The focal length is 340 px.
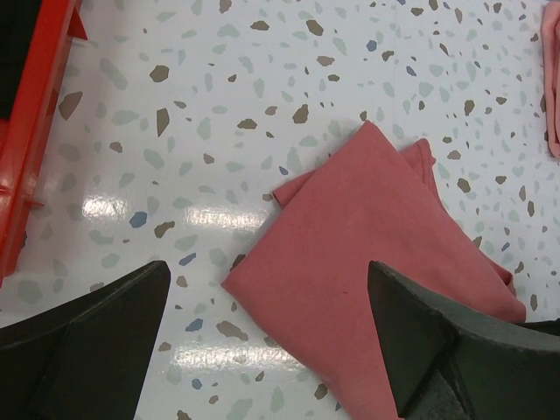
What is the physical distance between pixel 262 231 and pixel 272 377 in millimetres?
135

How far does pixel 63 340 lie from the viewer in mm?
76

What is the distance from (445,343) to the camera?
78 millimetres

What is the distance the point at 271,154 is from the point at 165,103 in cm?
10.8

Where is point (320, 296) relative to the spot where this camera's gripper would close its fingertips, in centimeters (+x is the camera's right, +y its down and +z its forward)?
(3.9, 5.0, 15.7)

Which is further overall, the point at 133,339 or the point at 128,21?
the point at 128,21

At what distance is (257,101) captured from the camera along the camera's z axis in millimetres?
337

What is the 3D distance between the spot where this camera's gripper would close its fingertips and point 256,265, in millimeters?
145

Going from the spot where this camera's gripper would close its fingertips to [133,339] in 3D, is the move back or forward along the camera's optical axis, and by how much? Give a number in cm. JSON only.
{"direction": "back", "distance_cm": 3.6}

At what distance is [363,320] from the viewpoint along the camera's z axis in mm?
313

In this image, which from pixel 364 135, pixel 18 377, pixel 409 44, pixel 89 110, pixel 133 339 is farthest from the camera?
pixel 409 44

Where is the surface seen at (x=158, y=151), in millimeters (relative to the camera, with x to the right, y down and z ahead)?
(-113, -54, 303)

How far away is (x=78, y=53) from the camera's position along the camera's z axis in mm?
290

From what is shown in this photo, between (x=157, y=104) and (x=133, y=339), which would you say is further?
(x=157, y=104)

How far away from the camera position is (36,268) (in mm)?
264

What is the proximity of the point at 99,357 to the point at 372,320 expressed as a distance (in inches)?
10.54

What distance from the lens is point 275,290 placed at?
11.52 inches

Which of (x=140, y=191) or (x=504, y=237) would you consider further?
(x=504, y=237)

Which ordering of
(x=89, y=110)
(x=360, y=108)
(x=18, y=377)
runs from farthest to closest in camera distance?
(x=360, y=108), (x=89, y=110), (x=18, y=377)

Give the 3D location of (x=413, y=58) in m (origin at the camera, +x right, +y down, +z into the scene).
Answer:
(0.153, -0.185, 0.405)

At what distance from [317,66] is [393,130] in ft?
0.364

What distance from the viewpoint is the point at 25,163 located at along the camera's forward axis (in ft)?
0.668

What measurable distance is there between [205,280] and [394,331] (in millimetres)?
219

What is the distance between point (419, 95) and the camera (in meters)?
0.402

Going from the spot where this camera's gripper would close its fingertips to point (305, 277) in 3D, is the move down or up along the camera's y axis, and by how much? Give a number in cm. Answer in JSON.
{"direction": "down", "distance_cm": 3.3}

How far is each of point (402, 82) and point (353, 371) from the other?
1.039ft

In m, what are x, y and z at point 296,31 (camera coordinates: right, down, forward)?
(0.011, -0.193, 0.360)
